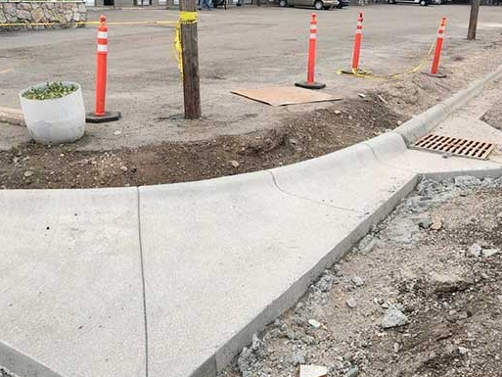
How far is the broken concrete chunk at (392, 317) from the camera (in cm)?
341.0
